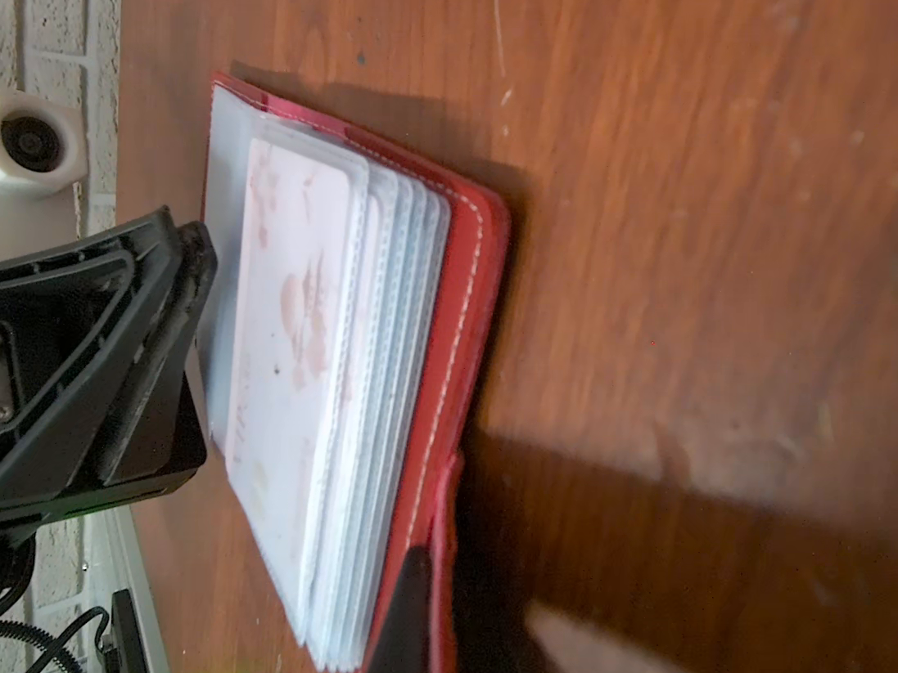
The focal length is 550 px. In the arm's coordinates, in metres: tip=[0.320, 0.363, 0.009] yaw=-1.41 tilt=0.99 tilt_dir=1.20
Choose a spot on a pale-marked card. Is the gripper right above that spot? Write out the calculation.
Pale-marked card: at (295, 325)
Where the gripper would land: (463, 561)
Error right in the picture ≈ -0.036 m
Error up in the picture ≈ 0.037 m
Picture right, in the arm's axes = (cos(yaw), sin(yaw)) = (cos(-1.41), sin(-1.41)) = (0.160, -0.987)
Picture up, in the arm's axes = (-sin(yaw), cos(yaw)) = (0.987, 0.160)
Move = error right · picture right + error up · picture up = -0.036 · (0.160, -0.987) + 0.037 · (0.987, 0.160) = (0.031, 0.041) m
Target = tip + move = (0.320, 0.363) + (0.031, 0.041) = (0.351, 0.404) m
Distance to move = √(0.031² + 0.041²) = 0.051 m
Lined up (within 0.02 m)? 0.051 ≥ 0.02, so no
